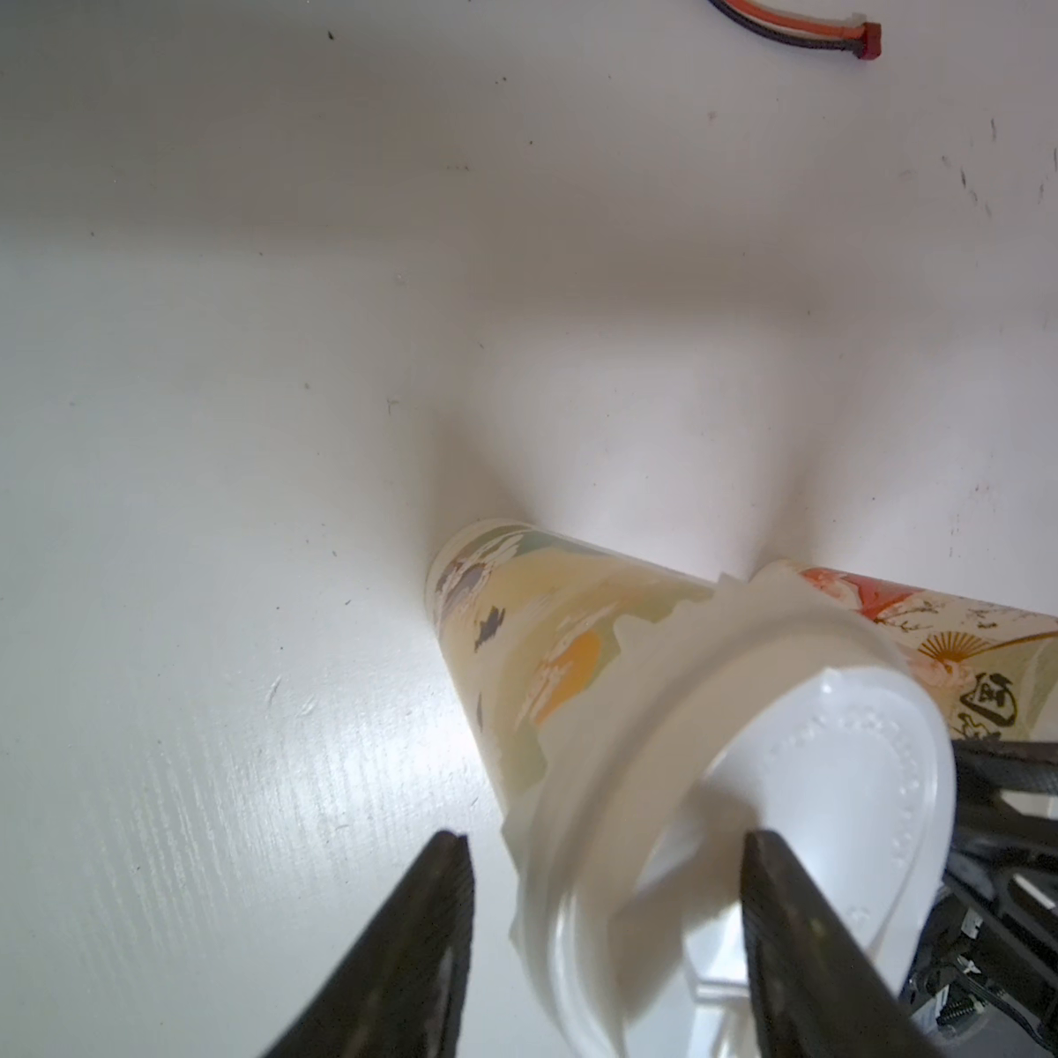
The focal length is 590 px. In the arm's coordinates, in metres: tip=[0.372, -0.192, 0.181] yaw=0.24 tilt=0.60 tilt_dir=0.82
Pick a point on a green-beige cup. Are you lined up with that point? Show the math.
Green-beige cup: pixel (979, 659)
Spot straight below the gripper: (608, 863)
Error right in the image ≈ 0.172 m
Error up in the image ≈ -0.012 m (as if seen from straight overhead; perspective puts the point's pixel above the landing spot)
Image right, in the arm's axes = (cos(yaw), sin(yaw)) = (cos(0.24), sin(0.24)) = (0.971, 0.238)
Image up, in the arm's axes = (-sin(yaw), cos(yaw)) = (-0.238, 0.971)
Move = error right × image right + error up × image up = 0.172 × (0.971, 0.238) + (-0.012) × (-0.238, 0.971) = (0.170, 0.029) m
Goal = tip + move = (0.372, -0.192) + (0.170, 0.029) = (0.542, -0.163) m
Distance to move = √(0.170² + 0.029²) = 0.172 m
Lined up (within 0.02 m)? 0.172 ≥ 0.02, so no
